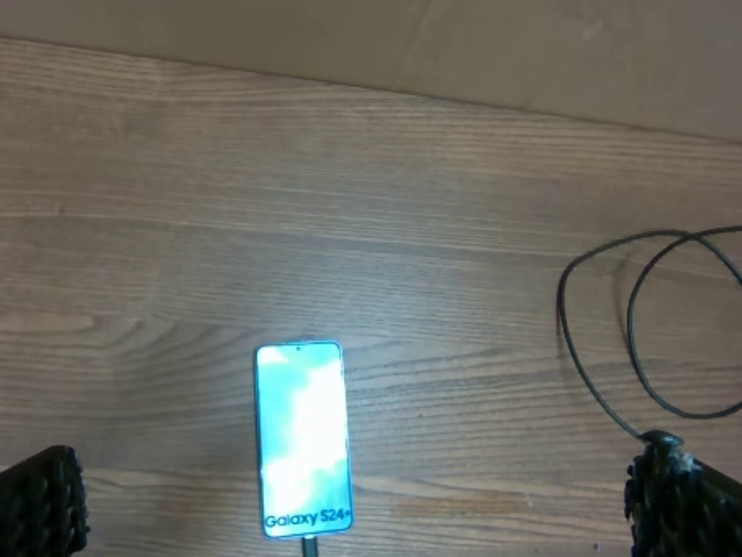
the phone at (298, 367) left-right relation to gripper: left
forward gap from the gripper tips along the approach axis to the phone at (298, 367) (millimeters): 316
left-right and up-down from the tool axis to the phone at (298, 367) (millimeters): 38 to the left, then 195 down
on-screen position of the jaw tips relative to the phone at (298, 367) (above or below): below
